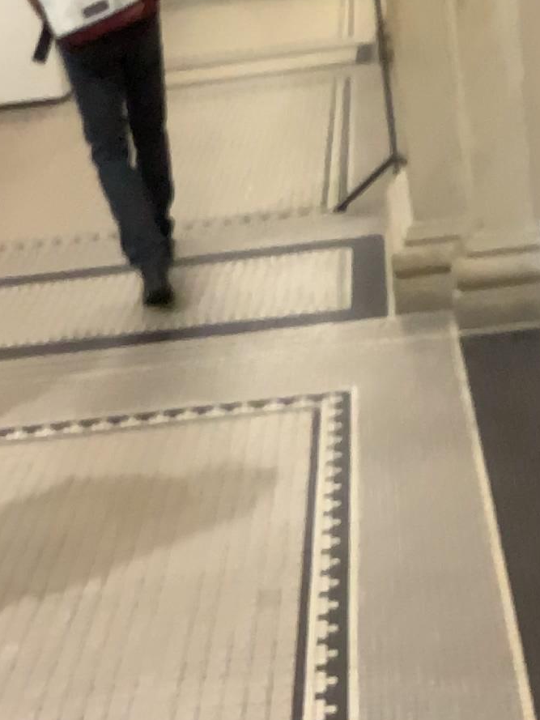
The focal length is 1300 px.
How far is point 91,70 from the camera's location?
4.30 meters

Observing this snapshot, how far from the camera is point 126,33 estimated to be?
437 cm

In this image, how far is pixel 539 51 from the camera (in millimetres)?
3247

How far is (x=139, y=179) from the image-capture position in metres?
4.50

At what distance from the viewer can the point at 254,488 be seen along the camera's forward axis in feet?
10.3

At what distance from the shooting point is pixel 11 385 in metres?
3.93

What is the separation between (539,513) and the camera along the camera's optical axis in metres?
2.85

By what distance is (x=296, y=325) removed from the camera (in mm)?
4079

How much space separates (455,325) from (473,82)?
28.5 inches

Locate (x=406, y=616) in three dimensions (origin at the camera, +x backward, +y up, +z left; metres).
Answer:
(-2.60, -0.50, -0.27)

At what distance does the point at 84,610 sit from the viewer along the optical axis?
2778 mm

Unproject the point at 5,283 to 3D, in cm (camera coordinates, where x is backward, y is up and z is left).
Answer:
(-479, 29, 97)

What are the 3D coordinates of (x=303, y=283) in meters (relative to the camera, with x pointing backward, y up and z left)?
(-4.40, 0.26, -0.11)
